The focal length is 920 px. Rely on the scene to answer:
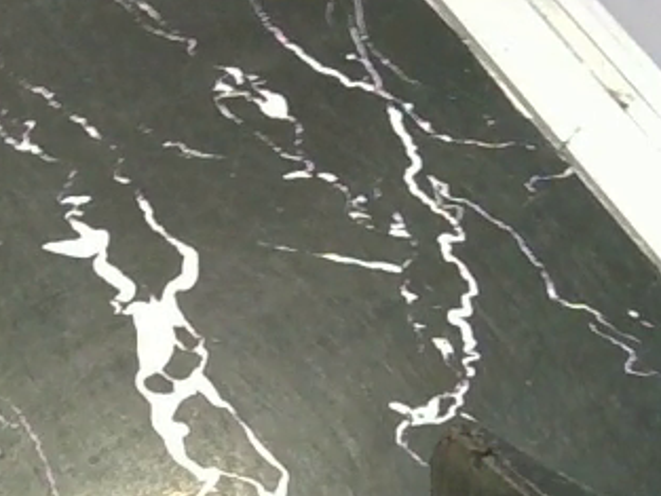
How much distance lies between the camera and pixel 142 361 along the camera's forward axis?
0.618 feet

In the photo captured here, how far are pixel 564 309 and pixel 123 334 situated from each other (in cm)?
9.9

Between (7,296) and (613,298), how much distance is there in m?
0.136

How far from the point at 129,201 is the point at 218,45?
0.048 meters

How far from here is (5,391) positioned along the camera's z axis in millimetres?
180

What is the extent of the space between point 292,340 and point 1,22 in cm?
10.5

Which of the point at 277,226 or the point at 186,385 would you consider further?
the point at 277,226

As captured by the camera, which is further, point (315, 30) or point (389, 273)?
point (315, 30)

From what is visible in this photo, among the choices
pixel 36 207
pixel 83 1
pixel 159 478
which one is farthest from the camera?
pixel 83 1

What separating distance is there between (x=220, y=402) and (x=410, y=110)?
3.46 inches

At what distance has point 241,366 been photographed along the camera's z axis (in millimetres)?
193

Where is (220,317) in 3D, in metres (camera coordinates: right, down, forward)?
(-0.024, 0.015, 0.196)

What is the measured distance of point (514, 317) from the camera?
21.1cm

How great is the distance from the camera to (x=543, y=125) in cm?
23.7

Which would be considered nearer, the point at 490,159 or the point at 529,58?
the point at 490,159

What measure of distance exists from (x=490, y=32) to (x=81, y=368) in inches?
5.48

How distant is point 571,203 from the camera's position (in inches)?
8.96

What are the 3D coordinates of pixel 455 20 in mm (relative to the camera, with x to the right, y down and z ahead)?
(31, -59, 249)

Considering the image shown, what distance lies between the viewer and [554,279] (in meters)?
0.217

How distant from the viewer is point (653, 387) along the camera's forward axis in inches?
8.28

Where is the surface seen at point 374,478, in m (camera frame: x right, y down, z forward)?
(0.009, 0.047, 0.188)

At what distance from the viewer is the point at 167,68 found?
222 mm

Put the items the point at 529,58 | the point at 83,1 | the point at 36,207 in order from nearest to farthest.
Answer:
the point at 36,207 < the point at 83,1 < the point at 529,58
